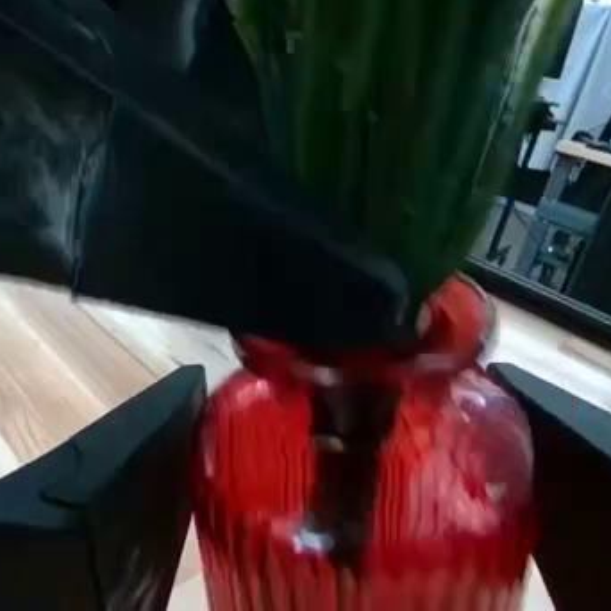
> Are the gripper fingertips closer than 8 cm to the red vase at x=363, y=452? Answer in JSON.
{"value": true}
